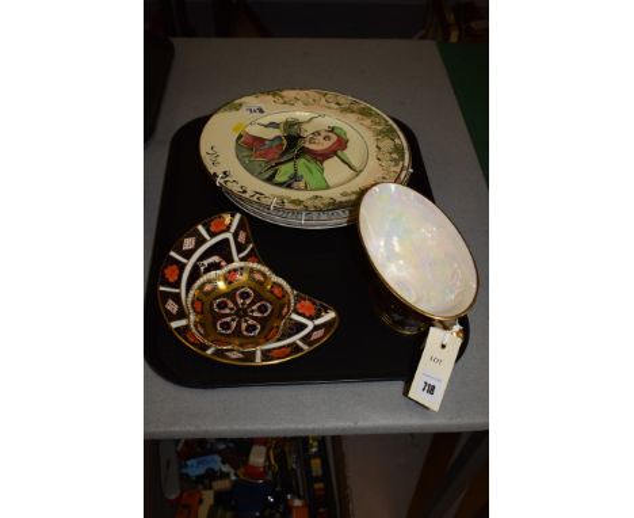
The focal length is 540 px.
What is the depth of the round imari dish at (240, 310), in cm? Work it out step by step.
Edges: (186, 304), (293, 304)
True span ≈ 12.9 cm
Span in the image = 293 - 186 = 107 px
Distance from the camera = focal length * true span / span in the image = 540 * 12.9 / 107 = 65.1 cm
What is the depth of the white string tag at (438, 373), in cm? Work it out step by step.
Edges: (457, 323), (428, 409)
True span ≈ 9.7 cm
Span in the image = sqrt((457 - 428)^2 + (409 - 323)^2) = 91 px
Distance from the camera = focal length * true span / span in the image = 540 * 9.7 / 91 = 57.6 cm
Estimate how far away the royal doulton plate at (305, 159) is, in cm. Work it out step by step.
Edges: (200, 156), (411, 156)
True span ≈ 30.7 cm
Span in the image = 411 - 200 = 211 px
Distance from the camera = focal length * true span / span in the image = 540 * 30.7 / 211 = 78.6 cm
